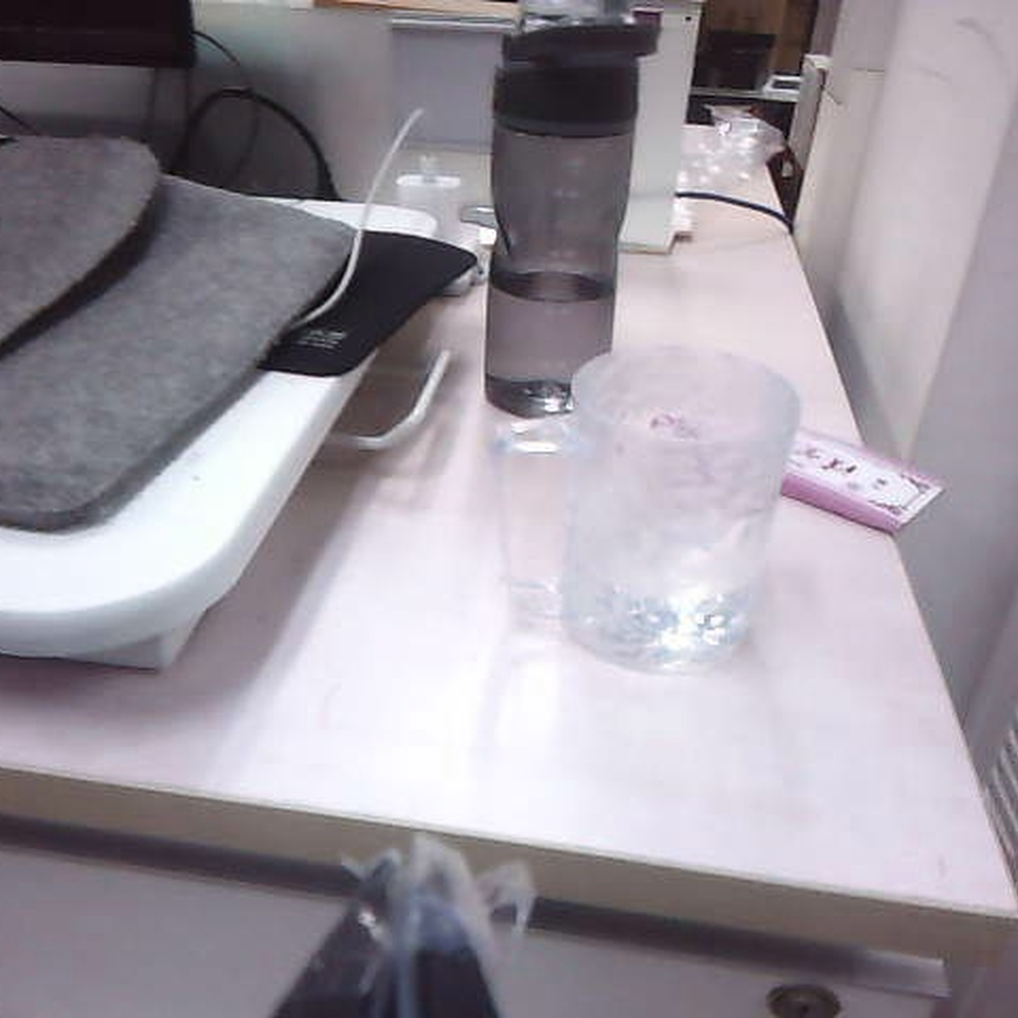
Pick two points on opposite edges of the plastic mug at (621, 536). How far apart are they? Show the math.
True size ≈ 11.6 cm
Opposite edges: (594, 653), (667, 347)
Size in pixels = √((667 − 594)² + (653 − 347)²) = 315 px
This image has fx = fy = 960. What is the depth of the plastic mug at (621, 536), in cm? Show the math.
Depth = focal length × true size / size in pixels = 960 × 11.6 / 315 = 35.4 cm
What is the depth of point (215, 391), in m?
0.393
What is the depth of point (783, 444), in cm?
30.7
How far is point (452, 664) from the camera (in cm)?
35.7
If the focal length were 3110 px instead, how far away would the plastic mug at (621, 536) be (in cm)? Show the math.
Depth = focal length × true size / size in pixels = 3110 × 11.6 / 315 = 114.5 cm
